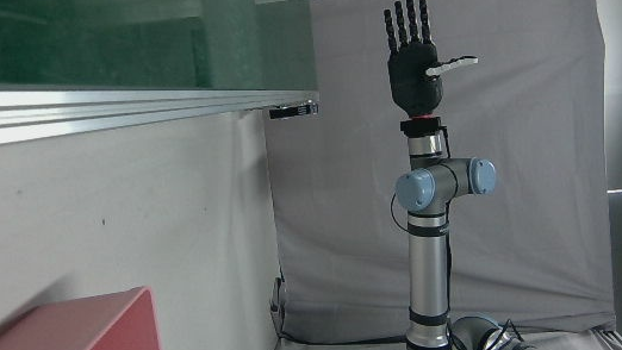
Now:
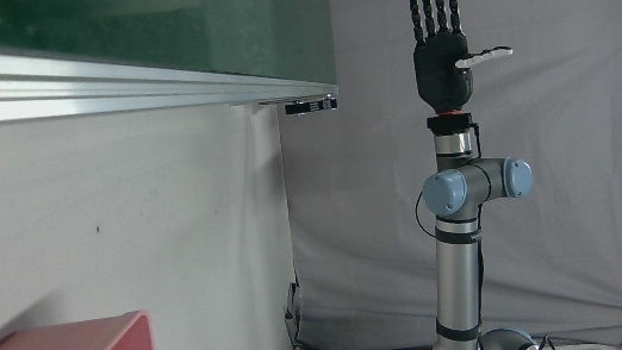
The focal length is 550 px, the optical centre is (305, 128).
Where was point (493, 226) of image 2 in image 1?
[465, 223]
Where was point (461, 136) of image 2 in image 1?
[432, 138]
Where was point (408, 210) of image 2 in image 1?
[385, 207]
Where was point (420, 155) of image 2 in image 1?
[395, 156]
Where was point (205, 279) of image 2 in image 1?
[196, 269]
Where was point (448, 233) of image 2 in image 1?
[419, 227]
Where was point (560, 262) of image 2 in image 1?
[528, 255]
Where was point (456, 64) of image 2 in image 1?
[427, 72]
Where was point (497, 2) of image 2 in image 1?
[467, 13]
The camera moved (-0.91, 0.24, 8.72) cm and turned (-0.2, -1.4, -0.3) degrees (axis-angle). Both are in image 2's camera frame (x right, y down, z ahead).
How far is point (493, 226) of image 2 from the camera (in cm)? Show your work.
Same point in image 1: (465, 223)
Lens distortion: small
With the camera's turn undone = (465, 223) rotated by (0.2, 1.4, 0.3) degrees = (479, 223)
Shift in x = 479 - 493 = -14 px
Pixels from centre = 479 - 305 = 174 px
Depth = (focal length × move right - pixels from centre × move ahead) / shift = (550 × (-0.91) - 174 × 8.72) / (-14) = (-500.5 - 1517.28) / (-14) = -2017.78 / (-14) = 144.1 cm
